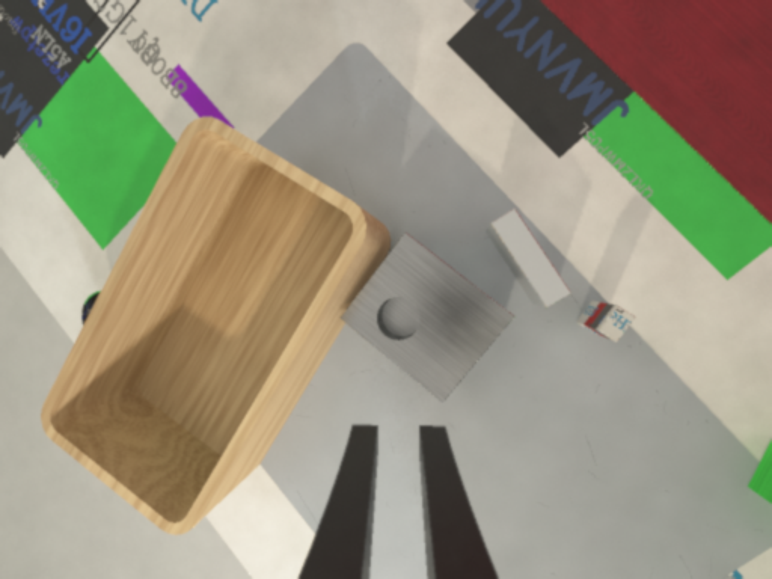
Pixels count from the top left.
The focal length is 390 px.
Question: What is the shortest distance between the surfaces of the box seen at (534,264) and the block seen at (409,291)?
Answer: About 0.020m.

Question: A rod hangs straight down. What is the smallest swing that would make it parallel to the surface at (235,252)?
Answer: About 90 degrees.

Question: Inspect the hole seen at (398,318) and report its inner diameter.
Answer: About 0.031m.

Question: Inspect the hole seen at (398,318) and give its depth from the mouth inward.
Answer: About 0.021m.

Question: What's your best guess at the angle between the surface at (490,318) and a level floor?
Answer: About 0 degrees.

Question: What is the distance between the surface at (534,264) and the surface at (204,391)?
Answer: About 0.305m.

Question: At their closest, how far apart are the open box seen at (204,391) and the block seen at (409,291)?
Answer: About 0.004m.

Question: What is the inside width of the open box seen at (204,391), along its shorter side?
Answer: About 0.130m.

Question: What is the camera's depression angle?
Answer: About 80 degrees.

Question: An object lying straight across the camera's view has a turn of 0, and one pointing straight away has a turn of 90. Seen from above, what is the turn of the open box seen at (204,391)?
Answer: About 58 degrees.

